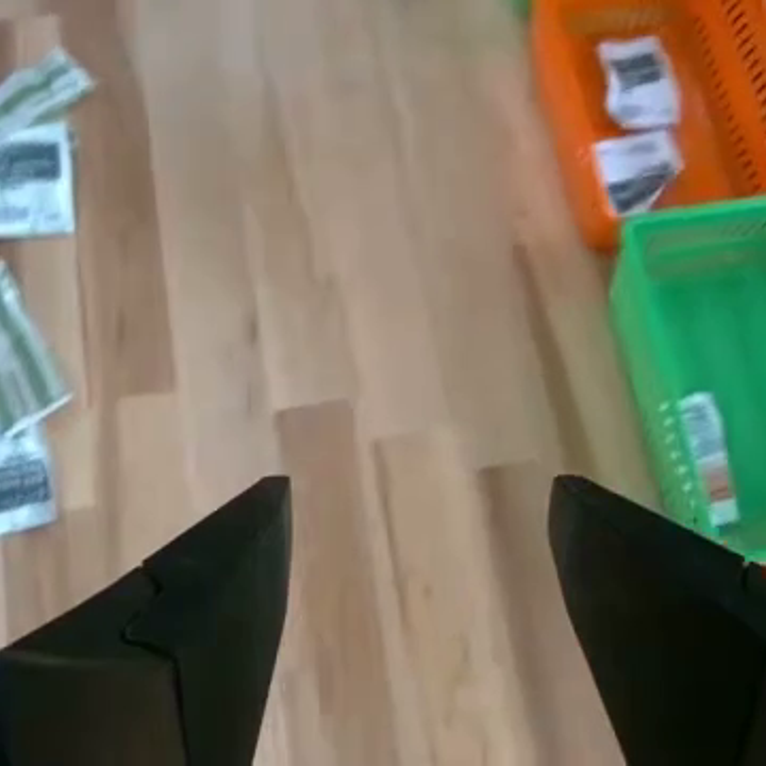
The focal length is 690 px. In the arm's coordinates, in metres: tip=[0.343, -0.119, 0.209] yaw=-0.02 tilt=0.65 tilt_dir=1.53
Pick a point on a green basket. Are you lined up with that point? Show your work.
Green basket: pixel (762, 320)
Where the gripper would land if lowered straight down: (384, 560)
Offset right in the image ≈ 0.193 m
Offset up in the image ≈ 0.117 m
Image right, in the arm's axes = (cos(yaw), sin(yaw)) = (cos(-0.02), sin(-0.02)) = (1.000, -0.020)
Image up, in the arm's axes = (-sin(yaw), cos(yaw)) = (0.020, 1.000)
Move = offset right × image right + offset up × image up = 0.193 × (1.000, -0.020) + 0.117 × (0.020, 1.000) = (0.195, 0.113) m
Target = tip + move = (0.343, -0.119) + (0.195, 0.113) = (0.538, -0.006) m
Length of the move = √(0.195² + 0.113²) = 0.225 m
Lined up (within 0.02 m)? 0.225 ≥ 0.02, so no
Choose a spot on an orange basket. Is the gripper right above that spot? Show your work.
Orange basket: pixel (752, 141)
Where the gripper would land if lowered straight down: (384, 560)
Offset right in the image ≈ 0.189 m
Offset up in the image ≈ 0.206 m
Image right, in the arm's axes = (cos(yaw), sin(yaw)) = (cos(-0.02), sin(-0.02)) = (1.000, -0.020)
Image up, in the arm's axes = (-sin(yaw), cos(yaw)) = (0.020, 1.000)
Move = offset right × image right + offset up × image up = 0.189 × (1.000, -0.020) + 0.206 × (0.020, 1.000) = (0.193, 0.202) m
Target = tip + move = (0.343, -0.119) + (0.193, 0.202) = (0.536, 0.083) m
Length of the move = √(0.193² + 0.202²) = 0.279 m
Lined up (within 0.02 m)? 0.279 ≥ 0.02, so no
